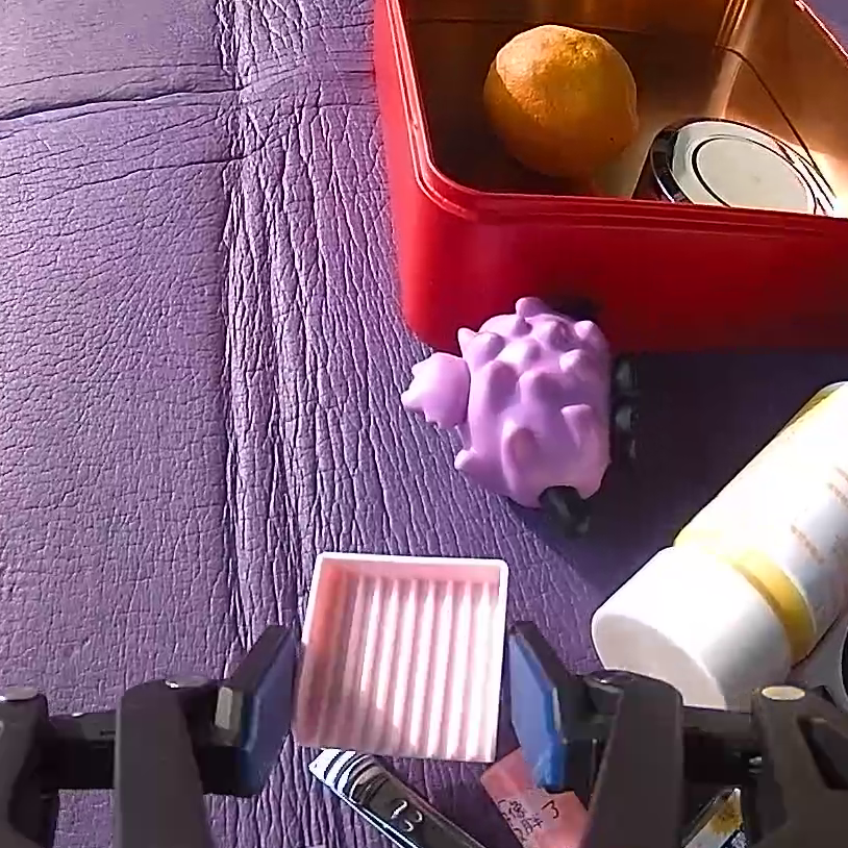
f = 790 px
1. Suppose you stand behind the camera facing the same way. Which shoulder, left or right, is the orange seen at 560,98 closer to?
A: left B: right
B
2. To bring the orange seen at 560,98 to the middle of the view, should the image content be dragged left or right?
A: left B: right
A
